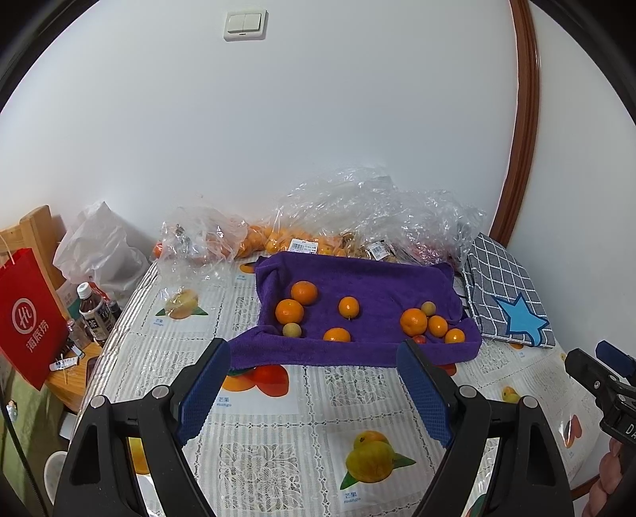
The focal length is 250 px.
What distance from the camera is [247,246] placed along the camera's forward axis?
486mm

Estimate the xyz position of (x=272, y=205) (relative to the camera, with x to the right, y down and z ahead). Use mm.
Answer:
(-98, -164, 556)

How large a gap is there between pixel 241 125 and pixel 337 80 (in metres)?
0.23

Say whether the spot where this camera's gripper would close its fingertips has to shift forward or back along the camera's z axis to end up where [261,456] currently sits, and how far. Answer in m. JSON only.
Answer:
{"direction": "forward", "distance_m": 0.063}

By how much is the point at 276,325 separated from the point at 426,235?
15.06 inches

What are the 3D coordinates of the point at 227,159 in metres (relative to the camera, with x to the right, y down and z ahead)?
(-0.196, -0.262, 0.483)

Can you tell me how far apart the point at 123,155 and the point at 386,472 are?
788mm

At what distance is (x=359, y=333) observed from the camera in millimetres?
349

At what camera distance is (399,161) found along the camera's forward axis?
1.735ft

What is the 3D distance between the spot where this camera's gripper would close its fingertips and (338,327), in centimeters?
23.2

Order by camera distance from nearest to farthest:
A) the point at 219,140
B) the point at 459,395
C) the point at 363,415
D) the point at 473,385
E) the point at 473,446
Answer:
1. the point at 473,446
2. the point at 459,395
3. the point at 363,415
4. the point at 473,385
5. the point at 219,140

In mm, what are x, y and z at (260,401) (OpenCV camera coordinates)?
(-61, 143, 247)

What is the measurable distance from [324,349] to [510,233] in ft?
2.44

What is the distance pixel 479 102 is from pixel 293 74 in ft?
1.67

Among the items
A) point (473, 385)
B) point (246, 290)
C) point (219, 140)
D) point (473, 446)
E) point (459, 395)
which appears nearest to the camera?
point (473, 446)

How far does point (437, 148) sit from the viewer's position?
0.51 m

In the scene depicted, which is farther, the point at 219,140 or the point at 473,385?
the point at 219,140

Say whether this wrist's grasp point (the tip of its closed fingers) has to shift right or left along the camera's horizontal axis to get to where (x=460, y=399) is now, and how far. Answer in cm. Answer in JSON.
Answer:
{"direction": "right", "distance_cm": 5.0}

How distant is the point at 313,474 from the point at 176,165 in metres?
0.63

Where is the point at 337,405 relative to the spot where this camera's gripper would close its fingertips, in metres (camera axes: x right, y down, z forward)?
(0.027, 0.116, 0.126)

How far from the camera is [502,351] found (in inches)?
12.87

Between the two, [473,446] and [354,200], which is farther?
[354,200]

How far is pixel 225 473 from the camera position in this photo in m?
0.17

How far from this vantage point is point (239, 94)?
0.40 meters

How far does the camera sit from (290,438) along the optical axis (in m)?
0.22

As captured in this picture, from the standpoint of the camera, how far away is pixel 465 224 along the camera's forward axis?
1.468 feet

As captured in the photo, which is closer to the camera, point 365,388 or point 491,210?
point 365,388
